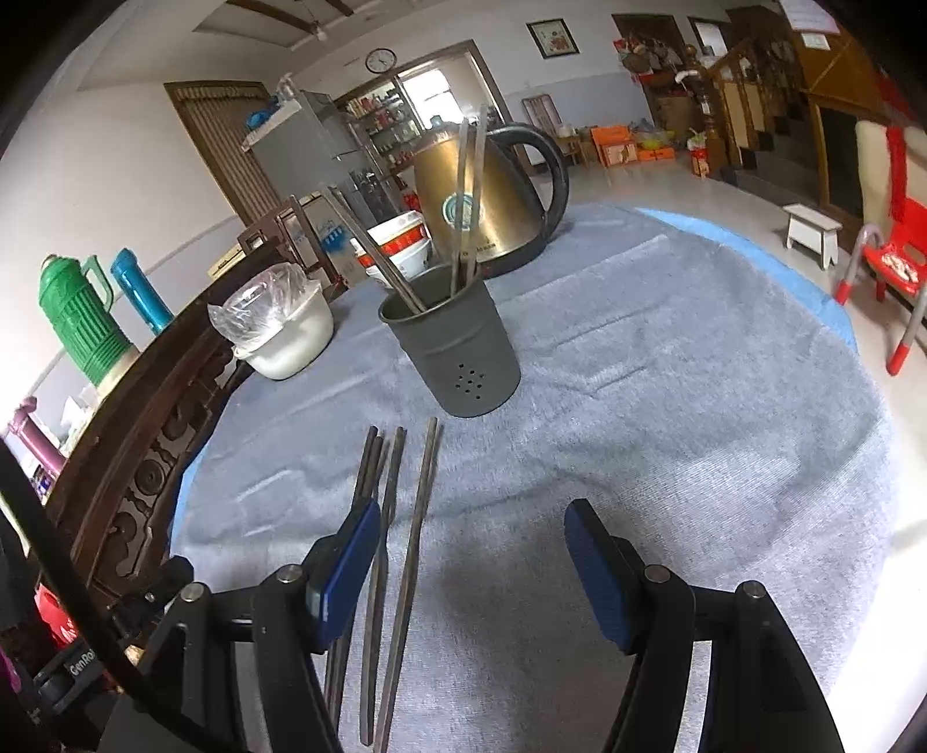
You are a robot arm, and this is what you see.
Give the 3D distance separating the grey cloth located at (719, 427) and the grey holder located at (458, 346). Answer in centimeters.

about 18.0 cm

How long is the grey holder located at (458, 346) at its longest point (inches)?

about 4.8 in

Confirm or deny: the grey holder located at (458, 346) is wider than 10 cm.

no

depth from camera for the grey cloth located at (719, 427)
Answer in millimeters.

about 184 mm

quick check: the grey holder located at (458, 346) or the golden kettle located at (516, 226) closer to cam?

the grey holder

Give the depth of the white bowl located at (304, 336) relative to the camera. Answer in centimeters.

about 47.7 cm

